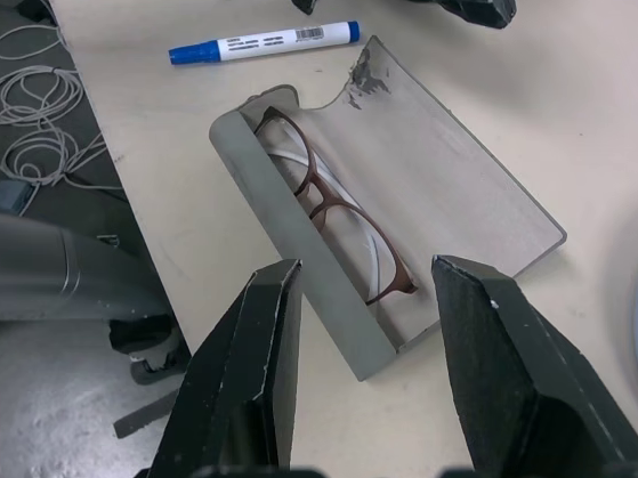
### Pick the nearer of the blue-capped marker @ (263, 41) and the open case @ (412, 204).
the open case

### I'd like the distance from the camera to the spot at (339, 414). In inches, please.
7.9 in

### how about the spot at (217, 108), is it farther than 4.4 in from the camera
yes

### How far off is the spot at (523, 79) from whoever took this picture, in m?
0.289 m

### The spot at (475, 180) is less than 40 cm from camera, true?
yes

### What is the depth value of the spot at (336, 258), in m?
0.209 m

